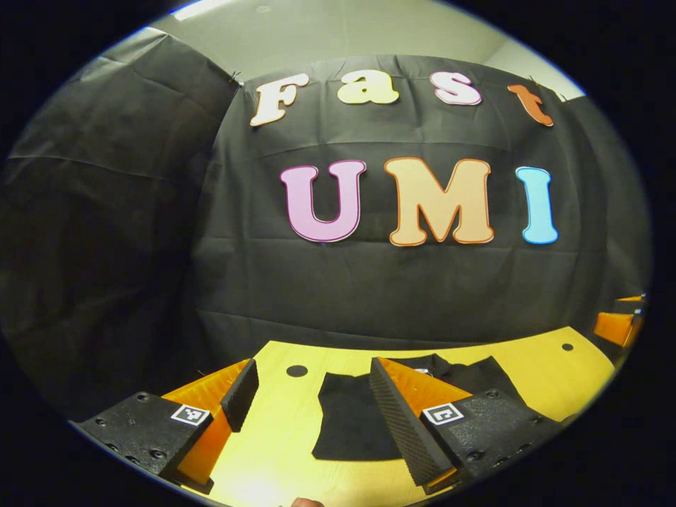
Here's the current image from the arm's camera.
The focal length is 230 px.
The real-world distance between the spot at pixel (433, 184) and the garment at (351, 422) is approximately 68.4 cm.
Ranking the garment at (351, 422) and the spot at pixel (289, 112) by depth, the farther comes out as the spot at pixel (289, 112).
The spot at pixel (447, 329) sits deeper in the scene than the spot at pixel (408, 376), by 51.0 cm.
